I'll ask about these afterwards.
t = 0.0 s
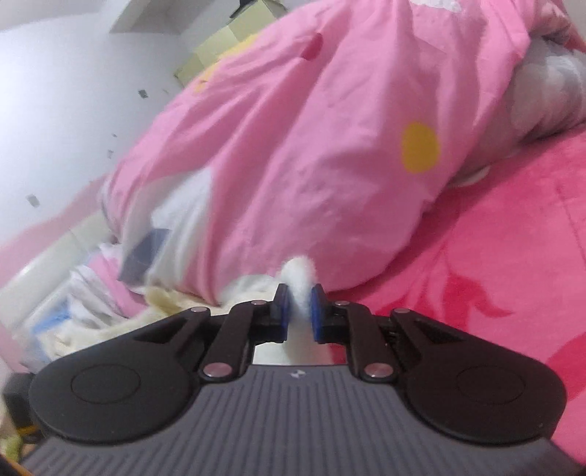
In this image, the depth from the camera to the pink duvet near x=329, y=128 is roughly 21.0 centimetres.
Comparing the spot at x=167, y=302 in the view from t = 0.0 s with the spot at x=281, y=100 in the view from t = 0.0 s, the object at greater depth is the spot at x=167, y=302 in the view from t = 0.0 s.
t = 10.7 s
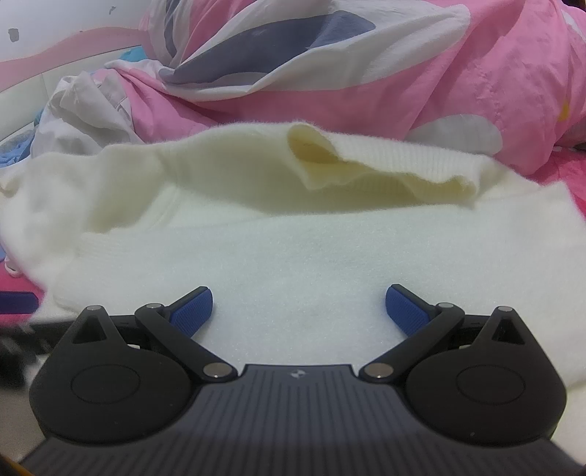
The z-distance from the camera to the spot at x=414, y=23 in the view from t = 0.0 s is 19.5 centimetres.
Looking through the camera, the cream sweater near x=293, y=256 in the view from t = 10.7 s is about 16.9 centimetres away.
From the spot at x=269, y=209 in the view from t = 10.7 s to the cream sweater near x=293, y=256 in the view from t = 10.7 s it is 6.6 centimetres.
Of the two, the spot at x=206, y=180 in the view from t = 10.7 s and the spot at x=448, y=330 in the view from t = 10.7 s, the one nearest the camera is the spot at x=448, y=330 in the view from t = 10.7 s.
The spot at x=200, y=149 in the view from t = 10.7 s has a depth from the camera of 21.5 centimetres.
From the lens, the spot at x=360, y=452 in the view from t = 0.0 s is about 3.5 centimetres away.
